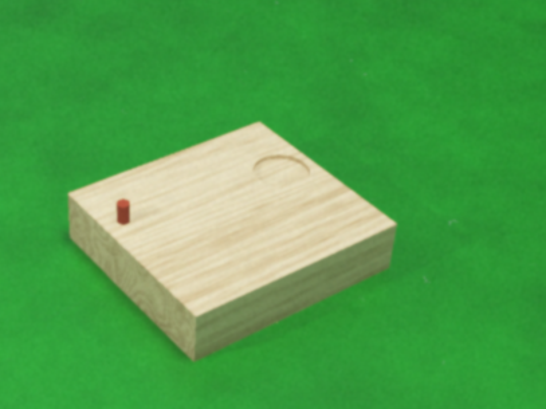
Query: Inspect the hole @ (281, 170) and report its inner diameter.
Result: approximately 3.5 cm
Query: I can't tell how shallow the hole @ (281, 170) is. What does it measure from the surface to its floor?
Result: approximately 0.3 cm
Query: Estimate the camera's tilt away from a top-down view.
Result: approximately 54°
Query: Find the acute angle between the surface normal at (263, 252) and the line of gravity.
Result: approximately 0°
